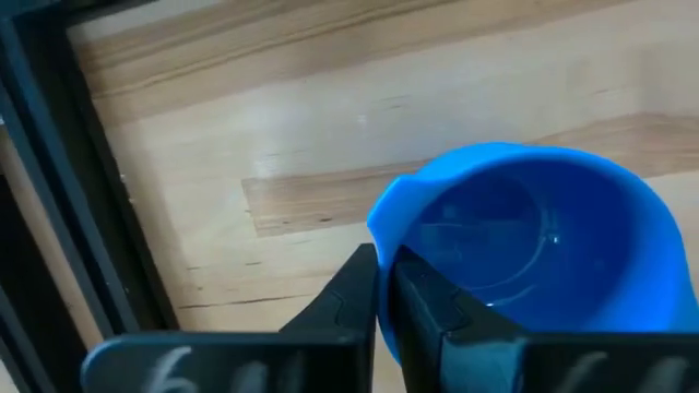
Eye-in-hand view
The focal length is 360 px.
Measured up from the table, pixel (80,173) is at 1.6 centimeters.
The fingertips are 3.1 centimeters off the table.
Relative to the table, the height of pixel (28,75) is 1.9 centimeters.
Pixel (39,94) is 1.9 centimeters above the table.
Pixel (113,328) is 1.9 centimeters above the table.
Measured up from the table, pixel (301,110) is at 0.0 centimeters.
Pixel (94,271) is 1.8 centimeters above the table.
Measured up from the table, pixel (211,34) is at 0.0 centimeters.
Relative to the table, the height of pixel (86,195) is 1.8 centimeters.
